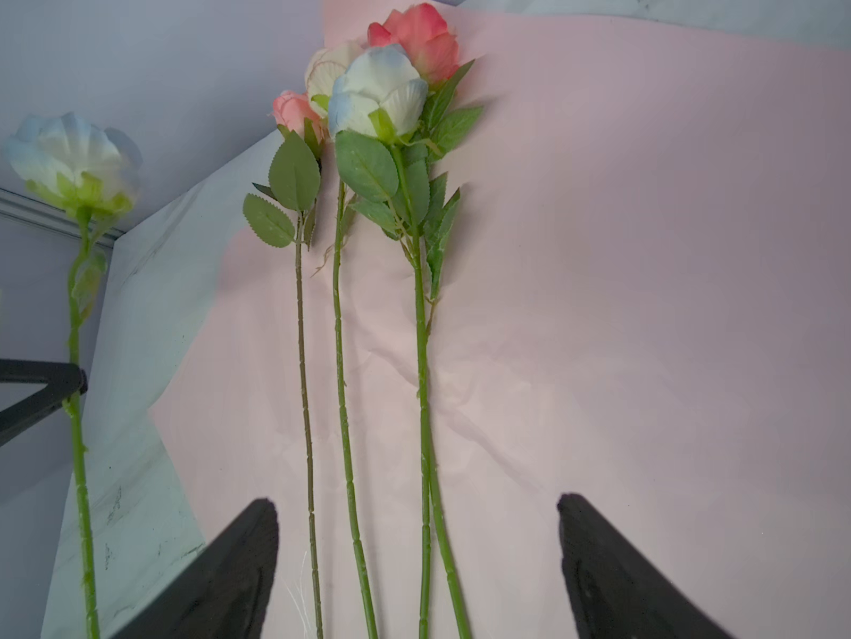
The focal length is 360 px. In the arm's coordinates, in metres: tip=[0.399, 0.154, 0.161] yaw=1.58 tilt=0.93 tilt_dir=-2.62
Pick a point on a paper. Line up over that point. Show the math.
Paper: pixel (679, 347)
Where the gripper would land: (544, 468)
Error right in the image ≈ 0.075 m
Error up in the image ≈ 0.057 m
Image right, in the arm's axes = (cos(yaw), sin(yaw)) = (cos(1.58), sin(1.58)) = (-0.009, 1.000)
Image up, in the arm's axes = (-sin(yaw), cos(yaw)) = (-1.000, -0.009)
Move = error right * image right + error up * image up = 0.075 * (-0.009, 1.000) + 0.057 * (-1.000, -0.009) = (-0.058, 0.074) m
New position = tip + move = (0.399, 0.154) + (-0.058, 0.074) = (0.341, 0.228) m
Distance to move = sqrt((-0.058)^2 + 0.074^2) = 0.094 m
Lined up to begin with (within 0.02 m)? 0.094 >= 0.02, so no
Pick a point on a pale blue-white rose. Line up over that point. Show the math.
Pale blue-white rose: pixel (381, 83)
Where the gripper would land: (544, 468)
Error right in the image ≈ -0.064 m
Error up in the image ≈ 0.236 m
Image right, in the arm's axes = (cos(yaw), sin(yaw)) = (cos(1.58), sin(1.58)) = (-0.009, 1.000)
Image up, in the arm's axes = (-sin(yaw), cos(yaw)) = (-1.000, -0.009)
Move = error right * image right + error up * image up = -0.064 * (-0.009, 1.000) + 0.236 * (-1.000, -0.009) = (-0.235, -0.066) m
New position = tip + move = (0.399, 0.154) + (-0.235, -0.066) = (0.164, 0.088) m
Distance to move = sqrt((-0.235)^2 + (-0.066)^2) = 0.244 m
Lined up to begin with (within 0.02 m)? 0.244 >= 0.02, so no
